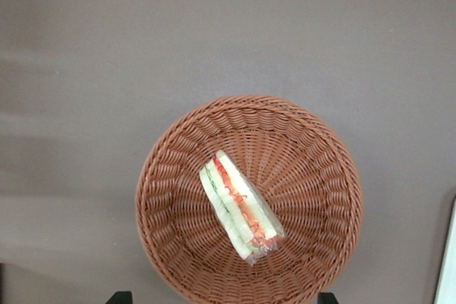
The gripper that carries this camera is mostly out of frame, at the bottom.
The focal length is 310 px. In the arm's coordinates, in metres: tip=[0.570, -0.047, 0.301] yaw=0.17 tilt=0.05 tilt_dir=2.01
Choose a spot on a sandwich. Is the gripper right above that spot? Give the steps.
Sandwich: pixel (241, 209)
Going straight down, the gripper lands at: (240, 224)
Offset right in the image ≈ 0.002 m
Offset up in the image ≈ 0.015 m
Image right, in the arm's axes = (cos(yaw), sin(yaw)) = (cos(0.17), sin(0.17)) = (0.986, 0.169)
Image up, in the arm's axes = (-sin(yaw), cos(yaw)) = (-0.169, 0.986)
Move = offset right × image right + offset up × image up = 0.002 × (0.986, 0.169) + 0.015 × (-0.169, 0.986) = (-0.001, 0.015) m
Target = tip + move = (0.570, -0.047) + (-0.001, 0.015) = (0.569, -0.032) m
Length of the move = √((-0.001)² + 0.015²) = 0.015 m
Lined up (within 0.02 m)? 0.015 < 0.02, so yes
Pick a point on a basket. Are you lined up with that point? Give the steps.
Basket: pixel (313, 159)
Going straight down, the gripper lands at: (240, 224)
Offset right in the image ≈ 0.099 m
Offset up in the image ≈ 0.068 m
Image right, in the arm's axes = (cos(yaw), sin(yaw)) = (cos(0.17), sin(0.17)) = (0.986, 0.169)
Image up, in the arm's axes = (-sin(yaw), cos(yaw)) = (-0.169, 0.986)
Move = offset right × image right + offset up × image up = 0.099 × (0.986, 0.169) + 0.068 × (-0.169, 0.986) = (0.086, 0.084) m
Target = tip + move = (0.570, -0.047) + (0.086, 0.084) = (0.656, 0.037) m
Length of the move = √(0.086² + 0.084²) = 0.120 m
Lined up (within 0.02 m)? 0.120 ≥ 0.02, so no
